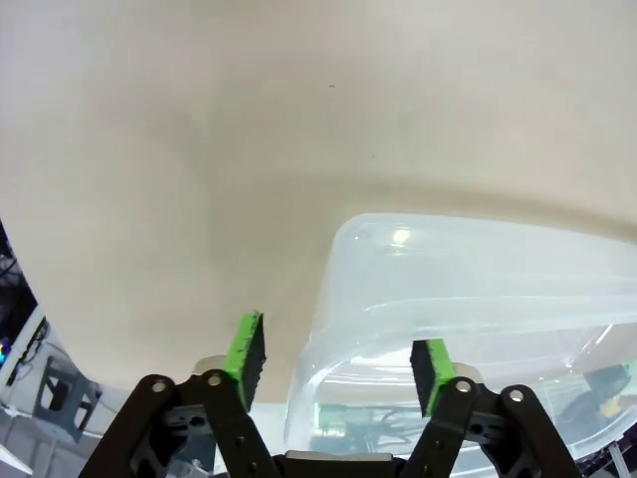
Q: distance the point at 538,203 and the point at 118,464
A. 23.7 cm B. 43.4 cm C. 79.6 cm
A: A.
Q: Estimate the real-world distance between the point at 391,159 and the point at 500,24.
A. 5.3 cm B. 9.0 cm C. 15.4 cm
A: B.
Q: How far away from the viewer does the point at 597,345 sit?
A. 9.0 cm B. 27.8 cm C. 13.1 cm D. 19.1 cm
A: B.
Q: In this picture, how far from the camera is the point at 538,203?
A. 19.3 cm B. 34.9 cm
A: A.
Q: Assess if the point at 29,377 is at a larger distance from the camera than the point at 391,159.
A. No B. Yes
A: B.
